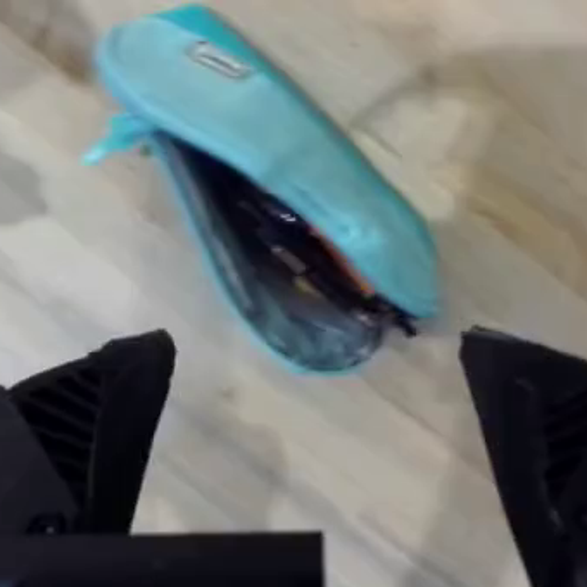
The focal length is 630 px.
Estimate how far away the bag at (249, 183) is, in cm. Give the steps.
Actual span ~ 22.2 cm
Opposite edges: (106, 35), (387, 325)
Span in the image = sqrt((387 - 106)**2 + (325 - 35)**2) = 404 px
Distance = focal length * actual span / span in the image = 630 * 22.2 / 404 = 34.6 cm
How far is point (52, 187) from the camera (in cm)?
43.5
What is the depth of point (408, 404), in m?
0.44
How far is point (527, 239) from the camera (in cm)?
38.9
